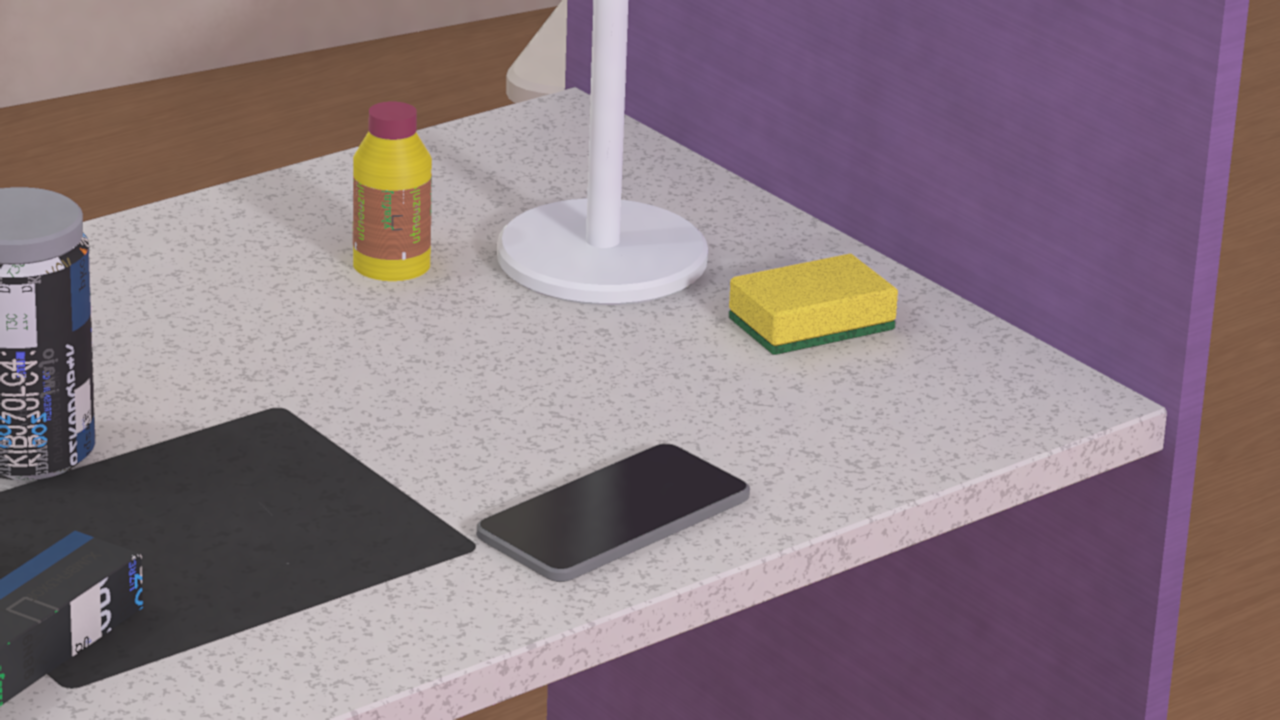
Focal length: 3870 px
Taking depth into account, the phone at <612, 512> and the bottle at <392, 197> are 0.34 m apart.
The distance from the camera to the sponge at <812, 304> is 2.37 m.
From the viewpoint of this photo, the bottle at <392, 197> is 2.42 m away.
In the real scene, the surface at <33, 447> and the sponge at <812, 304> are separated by 0.49 m, point to point.
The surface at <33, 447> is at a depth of 2.19 m.
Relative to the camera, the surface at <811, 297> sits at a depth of 2.38 m.
